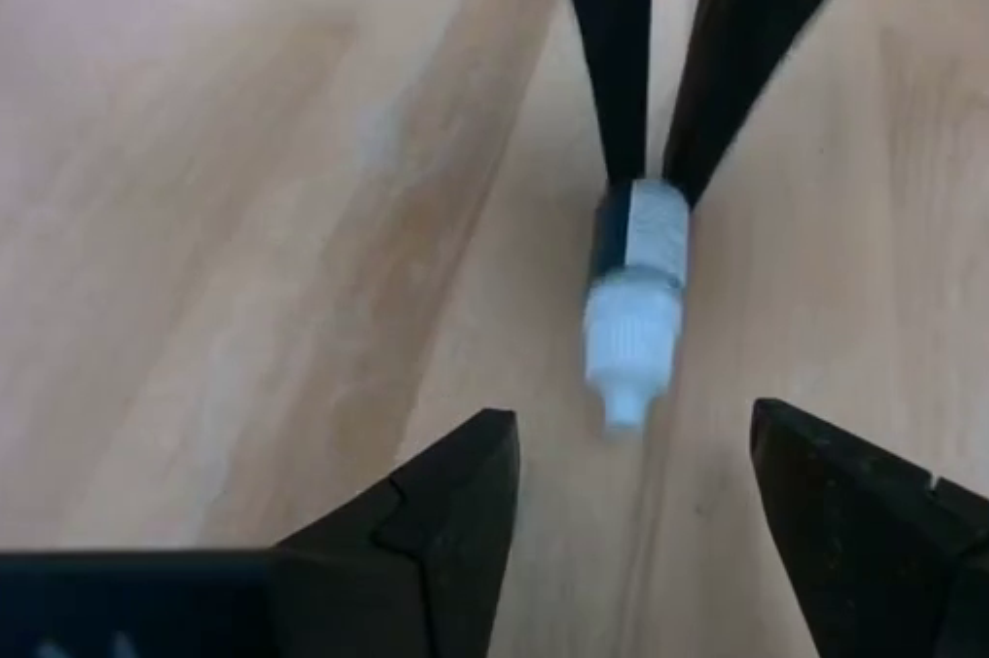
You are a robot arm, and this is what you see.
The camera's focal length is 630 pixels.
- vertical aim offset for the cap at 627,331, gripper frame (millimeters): up 14
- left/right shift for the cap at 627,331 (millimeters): left 2
